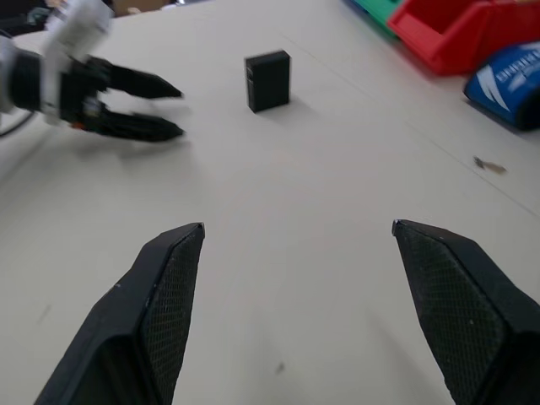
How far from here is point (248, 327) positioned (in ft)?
0.634

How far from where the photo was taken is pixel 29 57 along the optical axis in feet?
0.906

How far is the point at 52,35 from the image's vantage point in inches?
10.14

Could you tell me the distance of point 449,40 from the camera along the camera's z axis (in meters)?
0.364

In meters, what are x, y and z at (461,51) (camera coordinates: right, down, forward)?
(0.225, -0.174, 0.380)

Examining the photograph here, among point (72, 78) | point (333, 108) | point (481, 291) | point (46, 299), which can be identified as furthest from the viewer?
point (333, 108)

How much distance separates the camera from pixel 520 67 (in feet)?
1.012

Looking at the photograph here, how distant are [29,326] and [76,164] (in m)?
0.158

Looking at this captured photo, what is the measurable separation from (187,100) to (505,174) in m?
0.322

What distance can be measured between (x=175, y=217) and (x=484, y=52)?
0.398 metres

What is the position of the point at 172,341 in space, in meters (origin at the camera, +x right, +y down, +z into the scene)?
(-0.020, 0.031, 0.073)

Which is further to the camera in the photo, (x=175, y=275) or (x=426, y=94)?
(x=426, y=94)

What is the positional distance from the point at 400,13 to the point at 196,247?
0.453m

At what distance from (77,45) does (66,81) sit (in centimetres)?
3.1

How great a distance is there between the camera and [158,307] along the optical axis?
0.065 metres

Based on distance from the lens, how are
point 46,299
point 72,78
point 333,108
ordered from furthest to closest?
point 333,108, point 72,78, point 46,299

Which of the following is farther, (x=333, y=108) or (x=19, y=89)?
(x=333, y=108)

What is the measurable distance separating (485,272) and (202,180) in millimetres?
245

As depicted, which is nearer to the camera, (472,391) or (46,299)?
(472,391)

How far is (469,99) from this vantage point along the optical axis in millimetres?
368

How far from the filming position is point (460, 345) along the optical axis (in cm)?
6.9

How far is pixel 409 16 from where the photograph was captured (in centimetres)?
41.1

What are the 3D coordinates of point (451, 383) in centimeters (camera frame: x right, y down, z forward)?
(4.1, 4.0, 7.2)
